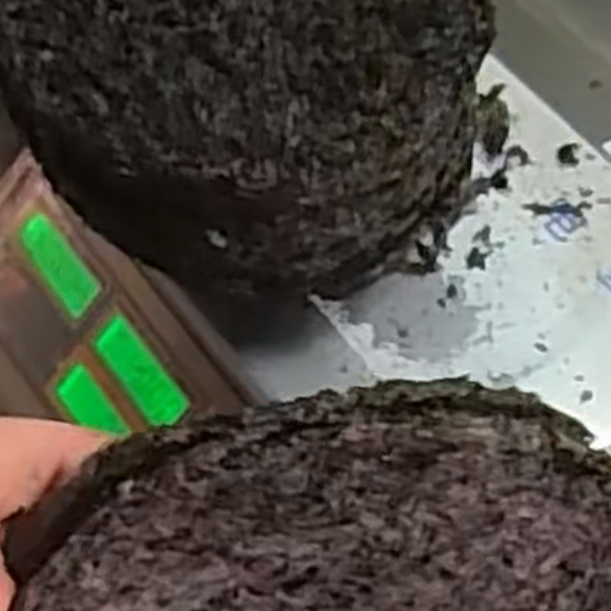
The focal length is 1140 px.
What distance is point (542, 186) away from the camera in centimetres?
58.1

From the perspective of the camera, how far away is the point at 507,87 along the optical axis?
61.1 centimetres

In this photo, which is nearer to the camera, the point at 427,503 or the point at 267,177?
the point at 427,503

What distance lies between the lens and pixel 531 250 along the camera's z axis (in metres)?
0.556

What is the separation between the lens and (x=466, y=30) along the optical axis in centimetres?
51.8

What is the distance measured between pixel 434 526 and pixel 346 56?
0.274 m

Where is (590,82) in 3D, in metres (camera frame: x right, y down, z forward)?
(0.256, -0.198, 1.033)

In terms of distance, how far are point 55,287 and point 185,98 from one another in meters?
0.161

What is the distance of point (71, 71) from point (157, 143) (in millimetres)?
52

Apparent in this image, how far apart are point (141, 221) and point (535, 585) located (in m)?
0.271

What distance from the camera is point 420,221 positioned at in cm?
54.8

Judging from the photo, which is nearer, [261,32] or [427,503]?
[427,503]

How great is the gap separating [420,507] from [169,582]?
0.211 feet

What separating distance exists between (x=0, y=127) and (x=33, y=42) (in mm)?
493

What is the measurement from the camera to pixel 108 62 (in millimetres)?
496

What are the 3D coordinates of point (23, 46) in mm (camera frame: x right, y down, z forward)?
(-118, -107, 500)

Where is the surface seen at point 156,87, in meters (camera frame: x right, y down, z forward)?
(-0.061, -0.090, 0.489)

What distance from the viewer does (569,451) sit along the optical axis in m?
0.287

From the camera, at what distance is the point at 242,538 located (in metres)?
0.273

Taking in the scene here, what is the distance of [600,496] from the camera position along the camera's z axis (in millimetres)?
295
